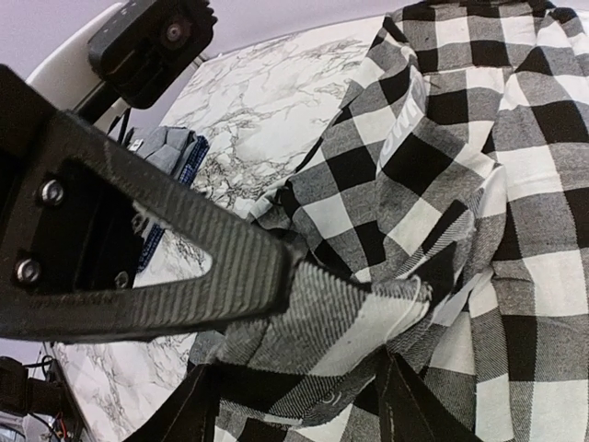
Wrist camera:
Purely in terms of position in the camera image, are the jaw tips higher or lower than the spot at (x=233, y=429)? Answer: higher
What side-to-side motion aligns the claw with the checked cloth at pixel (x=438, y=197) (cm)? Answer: right by 10.2
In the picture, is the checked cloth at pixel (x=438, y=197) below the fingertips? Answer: no
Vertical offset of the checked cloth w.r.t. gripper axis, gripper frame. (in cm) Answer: up by 1.4
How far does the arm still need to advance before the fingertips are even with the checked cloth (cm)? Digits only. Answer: 12.2
